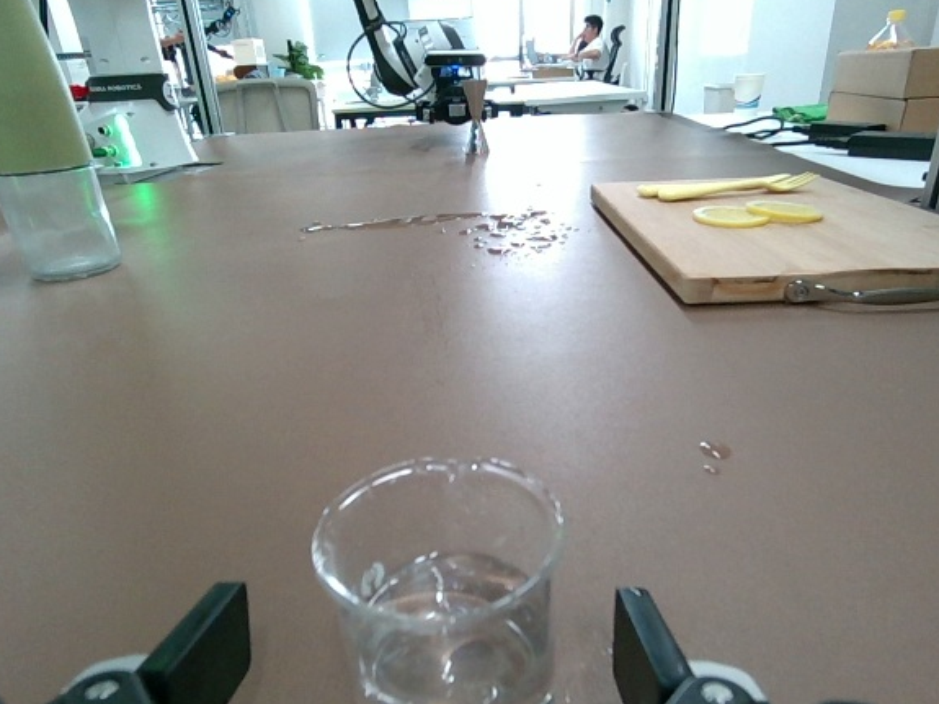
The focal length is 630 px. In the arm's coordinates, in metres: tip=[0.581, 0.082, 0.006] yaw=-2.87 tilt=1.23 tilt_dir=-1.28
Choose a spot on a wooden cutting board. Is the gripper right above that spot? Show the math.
Wooden cutting board: pixel (872, 244)
Going straight down, the gripper lands at: (439, 616)
Error right in the picture ≈ 0.283 m
Error up in the picture ≈ 0.295 m
Picture right, in the arm's axes = (cos(yaw), sin(yaw)) = (cos(-2.87), sin(-2.87)) = (-0.963, -0.268)
Picture up, in the arm's axes = (-sin(yaw), cos(yaw)) = (0.268, -0.963)
Move = error right × picture right + error up × picture up = 0.283 × (-0.963, -0.268) + 0.295 × (0.268, -0.963) = (-0.193, -0.360) m
New position = tip + move = (0.581, 0.082) + (-0.193, -0.360) = (0.388, -0.278) m
Length of the move = √((-0.193)² + (-0.360)²) = 0.408 m
Lined up (within 0.02 m)? 0.408 ≥ 0.02, so no
